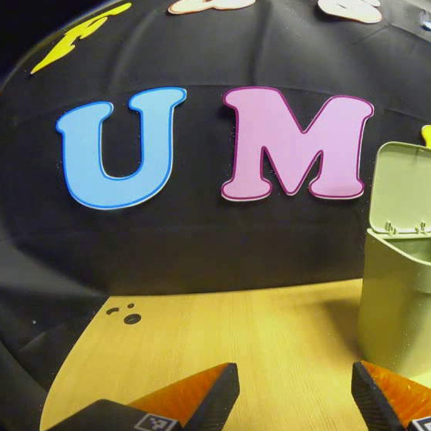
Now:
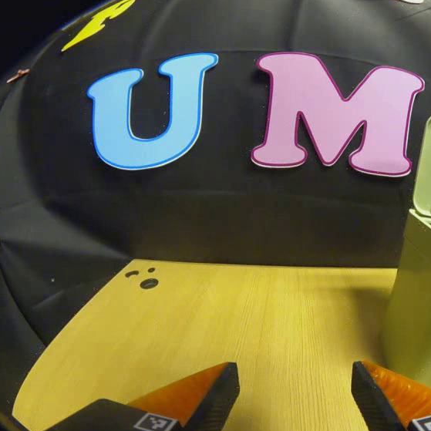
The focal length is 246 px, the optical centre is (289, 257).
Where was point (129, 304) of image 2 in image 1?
[118, 339]
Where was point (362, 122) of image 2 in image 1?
[319, 152]
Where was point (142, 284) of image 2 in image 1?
[125, 320]
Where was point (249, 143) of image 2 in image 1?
[218, 179]
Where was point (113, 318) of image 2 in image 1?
[106, 354]
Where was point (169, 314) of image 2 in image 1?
[159, 345]
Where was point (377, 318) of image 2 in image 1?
[350, 325]
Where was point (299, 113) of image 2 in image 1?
[263, 148]
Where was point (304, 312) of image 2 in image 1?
[284, 328]
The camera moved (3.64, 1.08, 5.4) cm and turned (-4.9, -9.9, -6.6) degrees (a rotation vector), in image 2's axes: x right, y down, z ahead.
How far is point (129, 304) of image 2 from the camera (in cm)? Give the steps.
In image 1: (118, 339)
Lens distortion: too large to triangulate
Depth ≈ 51.6 cm
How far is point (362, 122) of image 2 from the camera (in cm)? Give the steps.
In image 1: (319, 152)
Lens distortion: too large to triangulate
Depth ≈ 40.8 cm
